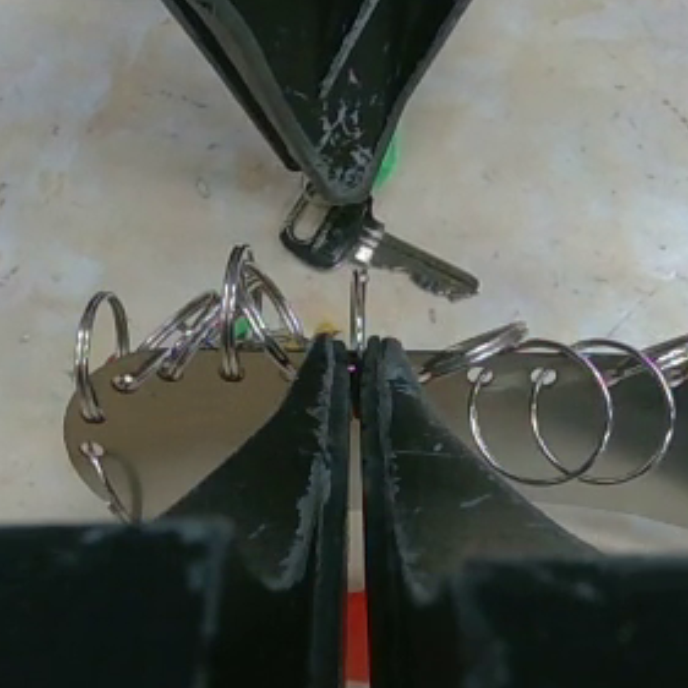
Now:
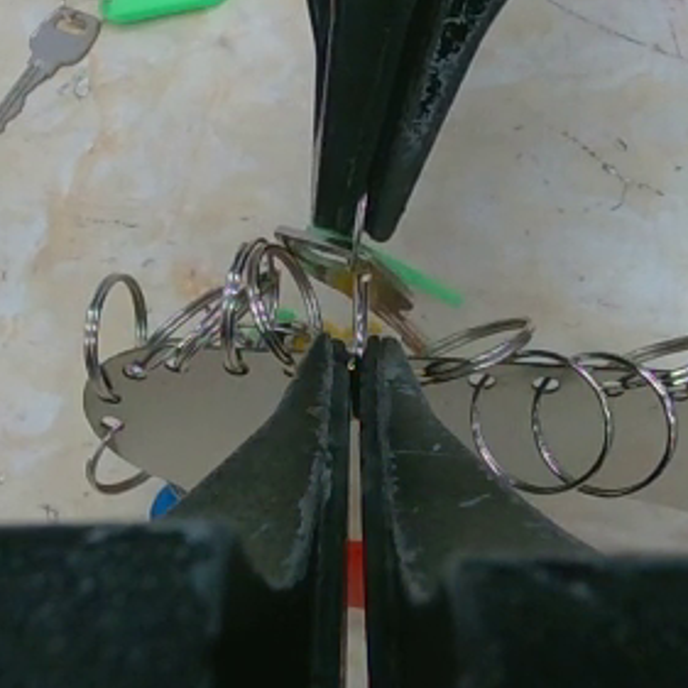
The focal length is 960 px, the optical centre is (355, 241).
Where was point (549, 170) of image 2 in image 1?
[645, 135]
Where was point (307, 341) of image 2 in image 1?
moved
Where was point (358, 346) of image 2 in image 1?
on the gripper
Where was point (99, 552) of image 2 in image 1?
on the gripper
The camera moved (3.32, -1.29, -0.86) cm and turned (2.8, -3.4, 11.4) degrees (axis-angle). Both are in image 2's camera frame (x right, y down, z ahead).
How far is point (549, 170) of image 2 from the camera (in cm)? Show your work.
Match in image 1: (645, 135)
Lens distortion: small
Without the rotation = (645, 135) rotated by (-2.8, 3.4, -11.4) degrees = (684, 119)
Disparity in x = 684 - 549 = 135 px
Pixels from centre = 684 - 355 = 329 px
Depth = (focal length * move right - pixels from centre * move ahead) / disparity = (960 * 3.32 - 329 * (-0.86)) / 135 = (3187.2 - (-282.94)) / 135 = 3470.14 / 135 = 25.7 cm
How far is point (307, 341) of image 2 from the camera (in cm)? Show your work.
Match in image 1: it moved, so can't triangulate
Estimated depth: about 15.1 cm
